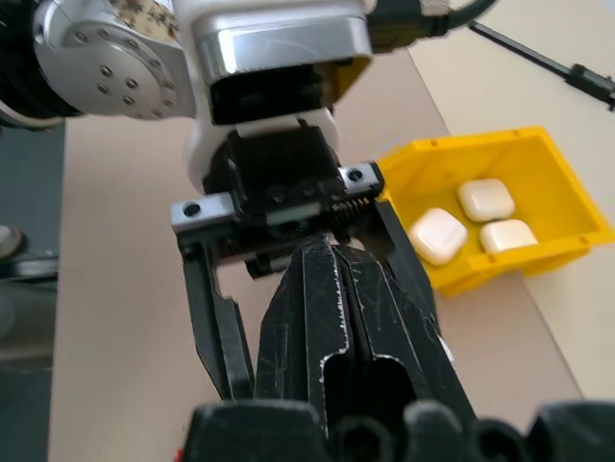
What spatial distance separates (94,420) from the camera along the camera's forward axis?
239 millimetres

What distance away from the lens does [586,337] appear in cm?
33.4

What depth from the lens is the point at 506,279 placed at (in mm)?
345

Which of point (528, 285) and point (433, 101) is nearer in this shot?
point (528, 285)

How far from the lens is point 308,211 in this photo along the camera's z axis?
134 mm

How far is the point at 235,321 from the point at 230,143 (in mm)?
59

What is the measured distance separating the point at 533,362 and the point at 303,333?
33.3 cm

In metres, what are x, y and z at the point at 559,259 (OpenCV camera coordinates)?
(0.214, 0.026, 0.311)

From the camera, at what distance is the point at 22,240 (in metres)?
0.973

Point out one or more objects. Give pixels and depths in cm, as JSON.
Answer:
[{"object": "bright yellow open-top plastic bin", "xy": [518, 206], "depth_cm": 36.1}]

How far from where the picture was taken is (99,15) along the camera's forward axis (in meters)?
0.158

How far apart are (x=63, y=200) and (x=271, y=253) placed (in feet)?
0.768

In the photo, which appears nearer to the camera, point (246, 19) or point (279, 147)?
point (246, 19)

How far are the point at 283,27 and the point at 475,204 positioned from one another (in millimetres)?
314

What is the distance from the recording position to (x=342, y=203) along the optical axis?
0.469 ft

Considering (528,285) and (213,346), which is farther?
(528,285)

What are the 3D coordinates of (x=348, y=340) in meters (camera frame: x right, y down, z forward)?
(0.007, 0.018, 0.060)

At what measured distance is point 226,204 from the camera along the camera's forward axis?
0.130 meters
